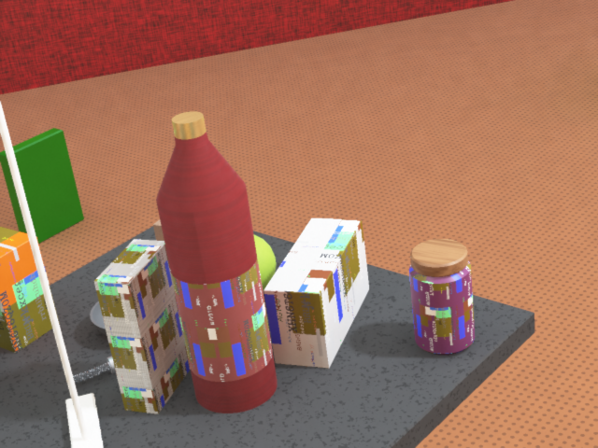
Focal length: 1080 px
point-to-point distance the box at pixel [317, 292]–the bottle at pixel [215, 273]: 13.3cm
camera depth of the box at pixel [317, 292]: 112.2cm
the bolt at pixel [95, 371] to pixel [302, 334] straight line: 23.5cm
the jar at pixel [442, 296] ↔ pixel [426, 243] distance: 6.5cm
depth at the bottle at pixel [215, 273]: 103.8cm
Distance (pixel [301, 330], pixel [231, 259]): 15.3cm
